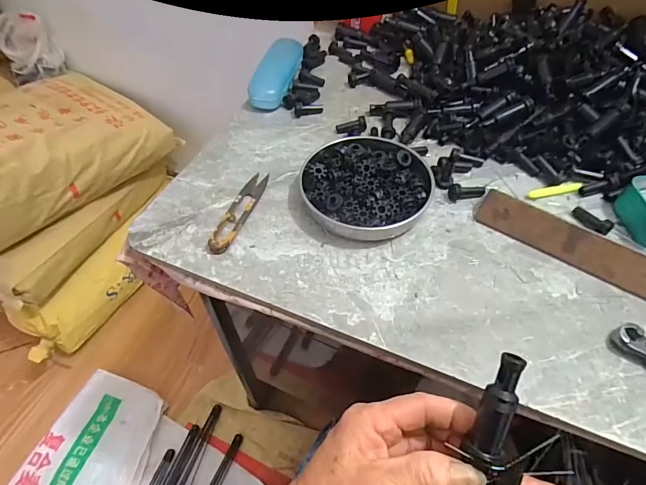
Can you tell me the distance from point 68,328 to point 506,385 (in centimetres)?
117.3

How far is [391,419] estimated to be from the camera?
0.25 metres

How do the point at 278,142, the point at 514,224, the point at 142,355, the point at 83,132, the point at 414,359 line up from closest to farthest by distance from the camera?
the point at 414,359, the point at 514,224, the point at 278,142, the point at 83,132, the point at 142,355

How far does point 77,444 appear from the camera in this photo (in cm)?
99.3

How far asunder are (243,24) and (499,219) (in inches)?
34.13

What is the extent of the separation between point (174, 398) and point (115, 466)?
0.20 m

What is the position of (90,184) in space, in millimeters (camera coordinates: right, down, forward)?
(-605, -151, 1043)

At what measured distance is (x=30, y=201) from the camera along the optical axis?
92.5 cm

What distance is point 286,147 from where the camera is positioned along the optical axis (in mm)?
514

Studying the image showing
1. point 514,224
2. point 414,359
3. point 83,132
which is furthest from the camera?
point 83,132

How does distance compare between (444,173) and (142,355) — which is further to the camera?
(142,355)

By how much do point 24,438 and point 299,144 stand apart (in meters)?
1.15

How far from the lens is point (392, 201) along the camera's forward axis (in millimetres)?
430

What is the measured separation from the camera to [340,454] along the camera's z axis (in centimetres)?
23.7

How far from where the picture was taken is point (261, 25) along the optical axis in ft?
3.33

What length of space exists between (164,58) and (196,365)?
803 millimetres

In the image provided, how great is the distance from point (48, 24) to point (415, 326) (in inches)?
56.49

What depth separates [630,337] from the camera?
1.121ft

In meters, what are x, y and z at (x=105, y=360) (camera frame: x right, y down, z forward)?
(-0.641, 0.345, 1.181)

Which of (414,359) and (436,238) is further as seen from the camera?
(436,238)

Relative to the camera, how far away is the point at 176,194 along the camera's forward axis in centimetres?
46.1

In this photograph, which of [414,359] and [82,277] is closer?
[414,359]

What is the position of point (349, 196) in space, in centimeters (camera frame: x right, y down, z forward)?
(2.7, -4.9, 43.4)
